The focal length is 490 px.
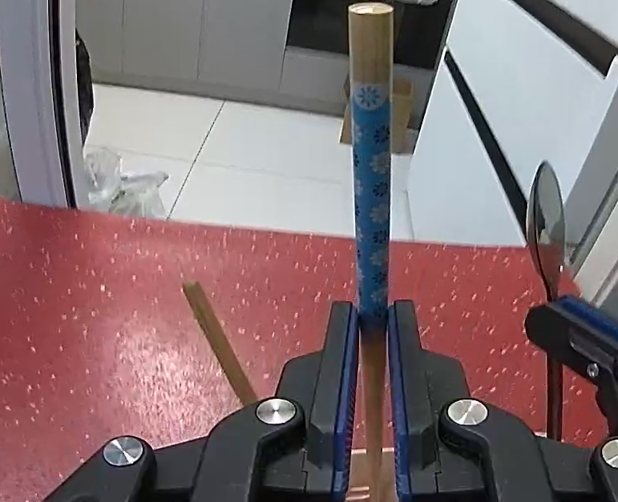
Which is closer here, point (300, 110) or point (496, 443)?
point (496, 443)

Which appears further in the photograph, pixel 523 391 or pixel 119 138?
pixel 119 138

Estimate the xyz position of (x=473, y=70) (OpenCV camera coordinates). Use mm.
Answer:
(369, -406, 1024)

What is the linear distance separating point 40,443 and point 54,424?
20mm

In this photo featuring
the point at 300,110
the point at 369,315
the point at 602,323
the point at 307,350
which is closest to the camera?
the point at 369,315

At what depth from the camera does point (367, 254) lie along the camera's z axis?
10.9 centimetres

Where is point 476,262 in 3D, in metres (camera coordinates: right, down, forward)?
(0.191, 0.015, 0.546)

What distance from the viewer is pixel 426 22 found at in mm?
1668

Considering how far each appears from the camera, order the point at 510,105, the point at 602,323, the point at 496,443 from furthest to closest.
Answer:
the point at 510,105
the point at 602,323
the point at 496,443

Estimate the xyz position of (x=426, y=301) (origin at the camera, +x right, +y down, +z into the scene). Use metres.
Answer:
(0.118, 0.053, 0.491)

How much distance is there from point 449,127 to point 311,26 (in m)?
0.848

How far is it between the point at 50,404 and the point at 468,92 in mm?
1029

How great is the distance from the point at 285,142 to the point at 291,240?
1.295m

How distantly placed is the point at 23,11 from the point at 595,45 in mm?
665

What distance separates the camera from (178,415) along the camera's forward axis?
0.361 meters

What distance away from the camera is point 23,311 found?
404mm

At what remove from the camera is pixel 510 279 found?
528 mm

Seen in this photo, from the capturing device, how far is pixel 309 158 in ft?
5.650

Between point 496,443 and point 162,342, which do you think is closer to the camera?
point 496,443

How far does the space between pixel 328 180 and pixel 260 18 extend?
0.686 metres

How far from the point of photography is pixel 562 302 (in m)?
0.189

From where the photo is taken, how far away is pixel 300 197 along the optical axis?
1553 mm

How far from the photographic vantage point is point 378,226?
10.4cm
